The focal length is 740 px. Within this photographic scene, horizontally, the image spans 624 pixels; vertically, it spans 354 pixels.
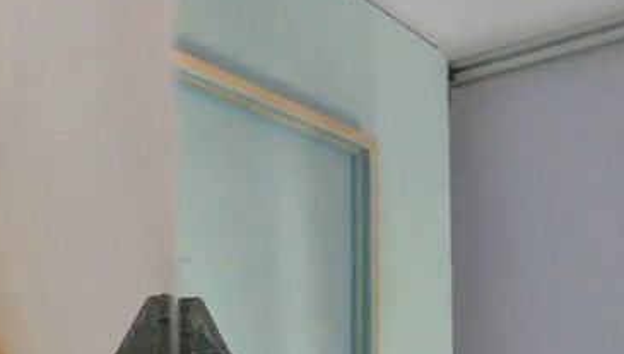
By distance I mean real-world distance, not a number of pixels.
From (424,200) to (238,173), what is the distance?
33.2 cm

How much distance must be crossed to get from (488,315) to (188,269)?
20.42 inches

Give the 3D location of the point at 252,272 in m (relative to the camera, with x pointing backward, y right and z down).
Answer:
(-0.653, -0.055, 0.085)

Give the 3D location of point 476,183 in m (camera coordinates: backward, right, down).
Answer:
(-1.040, 0.213, 0.011)

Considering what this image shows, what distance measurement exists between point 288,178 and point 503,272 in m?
0.40

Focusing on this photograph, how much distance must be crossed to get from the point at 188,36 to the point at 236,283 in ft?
0.71

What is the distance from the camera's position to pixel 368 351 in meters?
0.77

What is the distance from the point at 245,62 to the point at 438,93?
0.38 m

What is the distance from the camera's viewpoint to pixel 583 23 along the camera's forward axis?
965 mm

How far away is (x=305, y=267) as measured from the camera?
715mm

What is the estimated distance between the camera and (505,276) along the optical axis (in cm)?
98.6

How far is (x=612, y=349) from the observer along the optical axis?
35.15 inches

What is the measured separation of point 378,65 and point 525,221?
0.28 m

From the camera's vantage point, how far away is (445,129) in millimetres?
996

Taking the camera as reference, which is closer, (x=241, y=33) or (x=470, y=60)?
(x=241, y=33)

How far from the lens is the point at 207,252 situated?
2.007 ft

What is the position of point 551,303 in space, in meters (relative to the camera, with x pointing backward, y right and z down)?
(-0.944, 0.284, 0.155)

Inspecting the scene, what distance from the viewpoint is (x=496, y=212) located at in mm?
1013

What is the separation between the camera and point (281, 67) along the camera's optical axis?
73.8 centimetres
